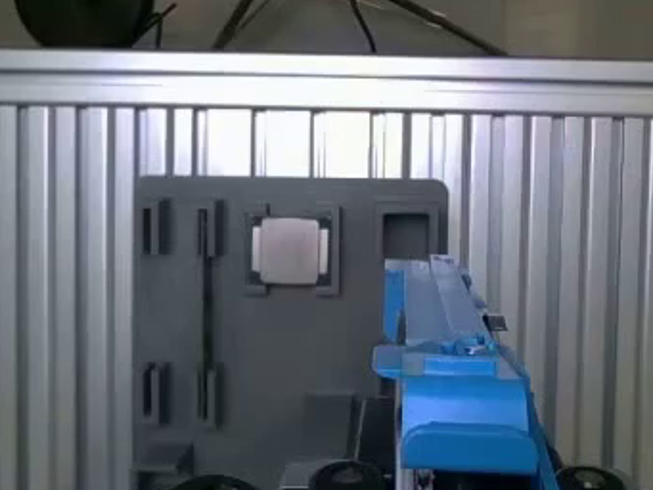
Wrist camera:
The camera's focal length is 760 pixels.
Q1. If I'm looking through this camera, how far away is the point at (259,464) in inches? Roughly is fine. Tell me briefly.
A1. 20 in from the camera.

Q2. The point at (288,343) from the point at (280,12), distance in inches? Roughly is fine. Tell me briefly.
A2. roughly 34 in

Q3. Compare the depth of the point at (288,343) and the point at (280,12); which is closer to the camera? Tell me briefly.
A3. The point at (288,343), I think.

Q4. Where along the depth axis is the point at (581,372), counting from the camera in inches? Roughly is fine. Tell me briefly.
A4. Roughly 20 in from the viewpoint.

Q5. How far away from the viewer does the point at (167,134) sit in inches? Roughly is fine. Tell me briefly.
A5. The point at (167,134) sits about 20 in away.

